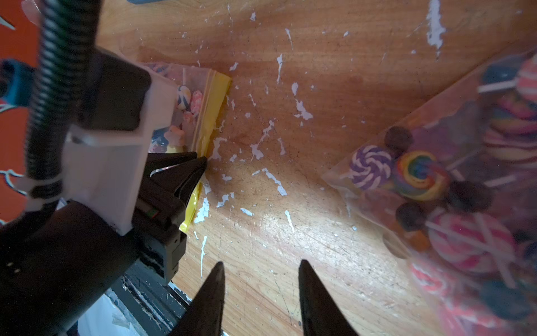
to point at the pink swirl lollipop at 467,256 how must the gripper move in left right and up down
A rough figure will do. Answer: right by 10 centimeters, up by 1 centimeter
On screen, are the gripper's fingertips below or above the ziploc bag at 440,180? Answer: below
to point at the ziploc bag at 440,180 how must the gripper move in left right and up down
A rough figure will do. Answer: right by 9 centimeters, up by 4 centimeters
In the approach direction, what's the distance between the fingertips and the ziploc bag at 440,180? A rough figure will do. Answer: 2 centimeters
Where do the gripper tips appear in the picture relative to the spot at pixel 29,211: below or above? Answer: below
